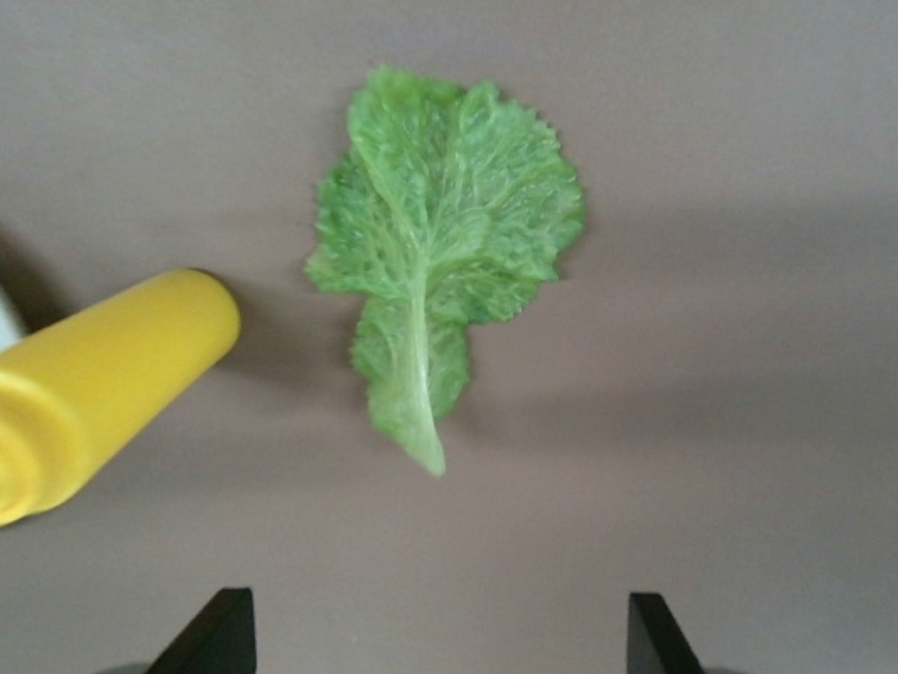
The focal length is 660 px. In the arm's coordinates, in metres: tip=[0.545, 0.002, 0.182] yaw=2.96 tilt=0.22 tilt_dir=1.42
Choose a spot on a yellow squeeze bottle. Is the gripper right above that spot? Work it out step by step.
Yellow squeeze bottle: pixel (41, 414)
Going straight down, the gripper lands at: (461, 382)
Gap right in the image ≈ -0.114 m
Gap up in the image ≈ 0.040 m (measured parallel to the ground, though from here the point appears below the landing spot)
Image right, in the arm's axes = (cos(yaw), sin(yaw)) = (cos(2.96), sin(2.96)) = (-0.984, 0.181)
Image up, in the arm's axes = (-sin(yaw), cos(yaw)) = (-0.181, -0.984)
Move = gap right * image right + gap up * image up = -0.114 * (-0.984, 0.181) + 0.040 * (-0.181, -0.984) = (0.105, -0.060) m
Target = tip + move = (0.545, 0.002) + (0.105, -0.060) = (0.650, -0.058) m
Length of the move = sqrt(0.105^2 + (-0.060)^2) = 0.121 m
Lined up (within 0.02 m)? 0.121 >= 0.02, so no
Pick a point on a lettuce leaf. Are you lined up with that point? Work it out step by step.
Lettuce leaf: pixel (449, 208)
Going straight down, the gripper lands at: (461, 382)
Gap right in the image ≈ -0.003 m
Gap up in the image ≈ 0.083 m
Image right, in the arm's axes = (cos(yaw), sin(yaw)) = (cos(2.96), sin(2.96)) = (-0.984, 0.181)
Image up, in the arm's axes = (-sin(yaw), cos(yaw)) = (-0.181, -0.984)
Move = gap right * image right + gap up * image up = -0.003 * (-0.984, 0.181) + 0.083 * (-0.181, -0.984) = (-0.012, -0.082) m
Target = tip + move = (0.545, 0.002) + (-0.012, -0.082) = (0.533, -0.080) m
Length of the move = sqrt((-0.012)^2 + (-0.082)^2) = 0.083 m
Lined up (within 0.02 m)? 0.083 >= 0.02, so no
